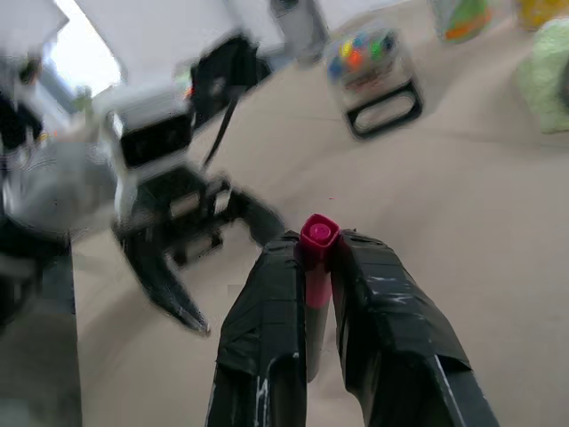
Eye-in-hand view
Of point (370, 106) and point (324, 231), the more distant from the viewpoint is point (370, 106).
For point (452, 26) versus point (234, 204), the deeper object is point (452, 26).
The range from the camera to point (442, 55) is 43.7 centimeters.
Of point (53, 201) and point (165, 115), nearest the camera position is point (165, 115).
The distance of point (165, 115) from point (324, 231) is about 13.4 centimeters.
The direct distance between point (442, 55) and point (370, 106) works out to 15.6 centimeters.
